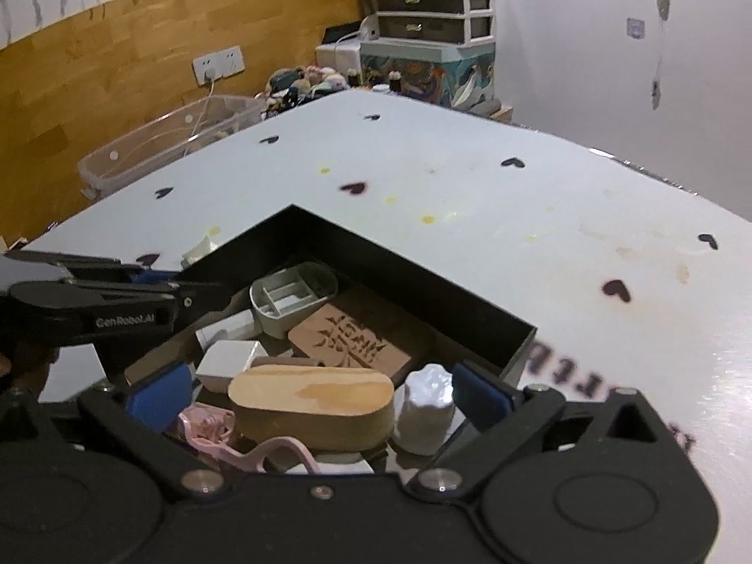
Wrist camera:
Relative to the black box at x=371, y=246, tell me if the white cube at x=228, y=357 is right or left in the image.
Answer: left
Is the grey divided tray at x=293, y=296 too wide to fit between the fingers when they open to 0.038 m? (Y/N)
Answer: Y
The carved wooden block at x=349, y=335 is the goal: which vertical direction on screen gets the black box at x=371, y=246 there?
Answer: down
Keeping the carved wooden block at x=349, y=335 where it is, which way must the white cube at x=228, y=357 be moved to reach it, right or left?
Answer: right
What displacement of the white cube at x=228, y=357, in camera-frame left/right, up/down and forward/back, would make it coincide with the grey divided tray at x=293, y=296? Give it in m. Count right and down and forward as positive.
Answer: [0.04, -0.04, 0.05]
